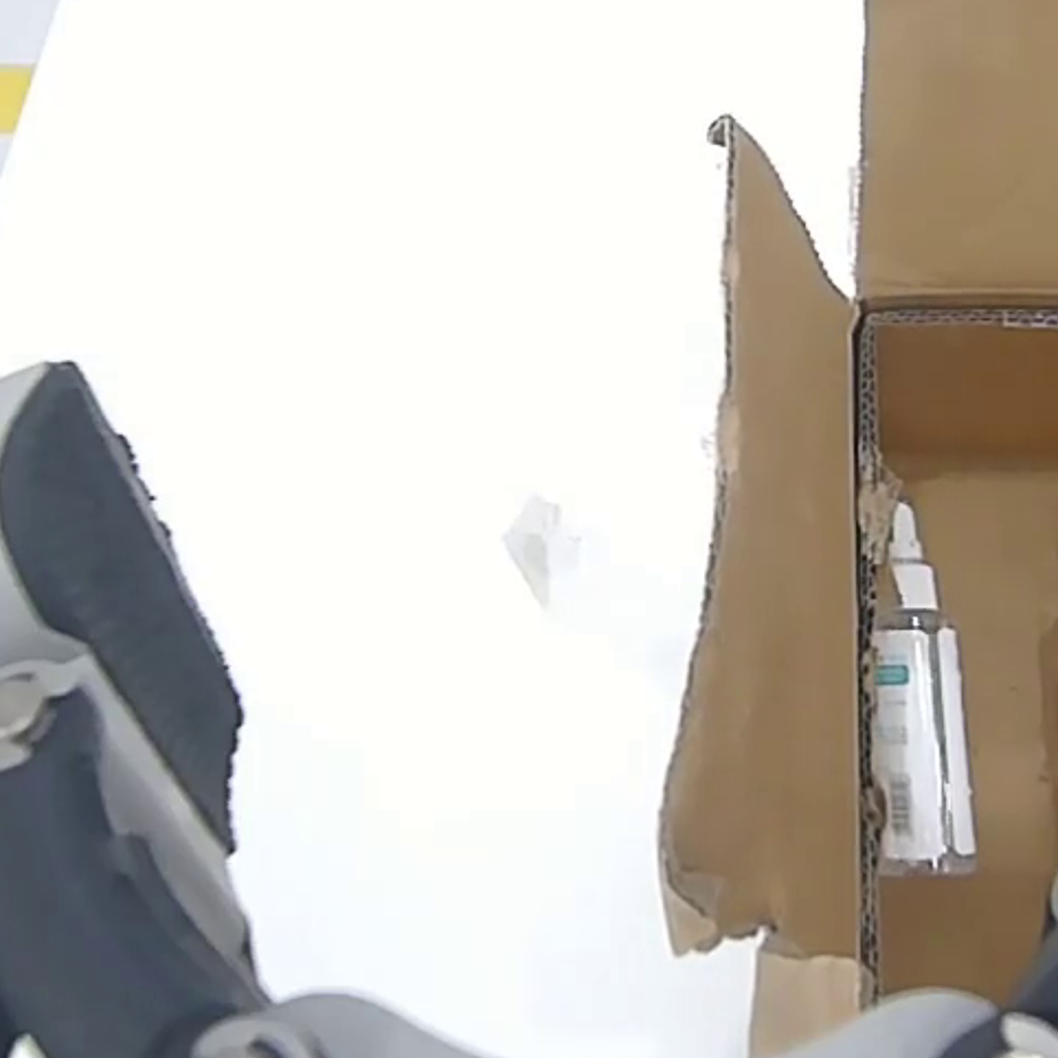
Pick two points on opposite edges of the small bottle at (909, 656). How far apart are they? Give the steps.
Real size: about 14.2 cm
Endpoints: (895, 508), (930, 873)
Size in the image = sqrt((930 - 895)^2 + (873 - 508)^2) = 367 px
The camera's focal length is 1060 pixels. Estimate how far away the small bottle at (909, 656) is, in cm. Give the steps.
Distance = focal length * real size / size in the image = 1060 * 14.2 / 367 = 41.0 cm
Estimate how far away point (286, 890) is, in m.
0.440
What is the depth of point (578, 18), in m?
0.551
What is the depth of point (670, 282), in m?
0.502
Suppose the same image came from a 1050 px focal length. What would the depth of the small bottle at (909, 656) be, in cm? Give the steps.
Distance = focal length * real size / size in the image = 1050 * 14.2 / 367 = 40.6 cm
